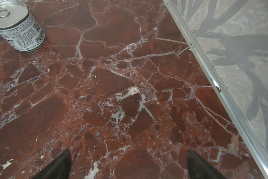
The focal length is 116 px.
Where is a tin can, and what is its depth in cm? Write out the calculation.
Position in the image: (15, 25)
Edges: (4, 38), (29, 11)
Size in the image = √((29 - 4)² + (38 - 11)²) = 37 px
True size ≈ 7.1 cm
Distance = focal length · true size / size in the image = 116 · 7.1 / 37 = 22.3 cm
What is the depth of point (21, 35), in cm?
23.4
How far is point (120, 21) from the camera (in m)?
0.321
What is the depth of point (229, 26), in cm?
28.3
